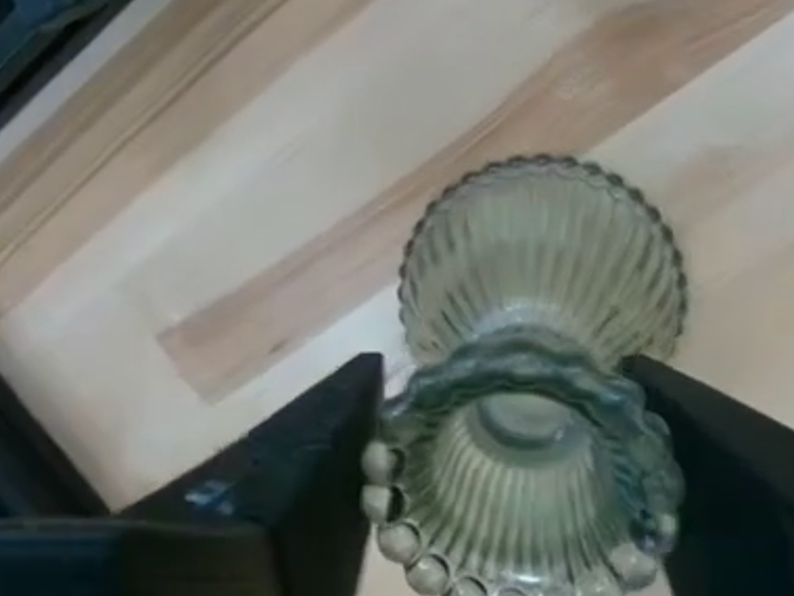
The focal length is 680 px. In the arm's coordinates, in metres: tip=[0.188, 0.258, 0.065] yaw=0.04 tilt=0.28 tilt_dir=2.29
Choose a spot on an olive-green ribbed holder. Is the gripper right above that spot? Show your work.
Olive-green ribbed holder: at (533, 371)
Going straight down, the gripper lands at: (506, 404)
Error right in the image ≈ 0.006 m
Error up in the image ≈ 0.013 m
Image right, in the arm's axes = (cos(yaw), sin(yaw)) = (cos(0.04), sin(0.04)) = (0.999, 0.040)
Image up, in the arm's axes = (-sin(yaw), cos(yaw)) = (-0.040, 0.999)
Move = error right × image right + error up × image up = 0.006 × (0.999, 0.040) + 0.013 × (-0.040, 0.999) = (0.005, 0.013) m
Goal = tip + move = (0.188, 0.258) + (0.005, 0.013) = (0.193, 0.271) m
Length of the move = √(0.005² + 0.013²) = 0.014 m
Lined up (within 0.02 m)? 0.014 < 0.02, so yes
